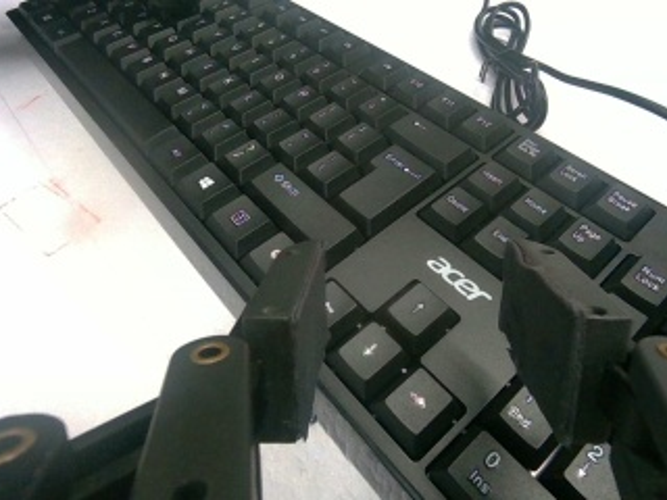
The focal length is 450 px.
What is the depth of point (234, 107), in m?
0.195
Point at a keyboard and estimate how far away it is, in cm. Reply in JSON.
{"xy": [292, 140], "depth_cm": 18.0}
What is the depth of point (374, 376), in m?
0.121
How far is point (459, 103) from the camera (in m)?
0.189
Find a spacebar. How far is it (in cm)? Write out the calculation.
Pixel: (130, 109)
Opposite edges: (99, 103), (124, 78)
Apparent size = √((124 − 99)² + (103 − 78)²) = 35 px
Physical size ≈ 1.7 cm
Depth = focal length × physical size / apparent size = 450 × 1.7 / 35 = 21.9 cm
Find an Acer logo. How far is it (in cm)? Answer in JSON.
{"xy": [453, 276], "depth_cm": 14.3}
